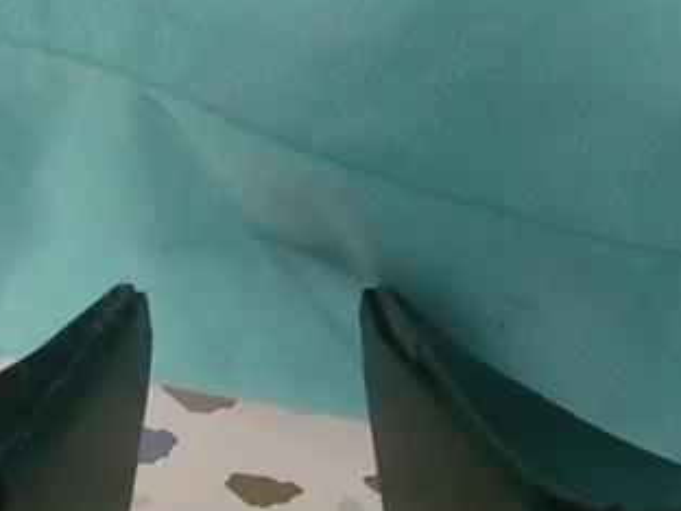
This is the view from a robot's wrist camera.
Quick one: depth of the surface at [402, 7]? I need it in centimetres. around 14.9 centimetres
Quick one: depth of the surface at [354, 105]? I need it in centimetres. around 15.9 centimetres
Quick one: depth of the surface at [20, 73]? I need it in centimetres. around 16.4 centimetres
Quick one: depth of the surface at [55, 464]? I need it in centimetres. around 8.6 centimetres
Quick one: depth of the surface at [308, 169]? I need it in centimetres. around 16.7 centimetres
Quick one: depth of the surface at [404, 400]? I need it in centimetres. around 11.6 centimetres
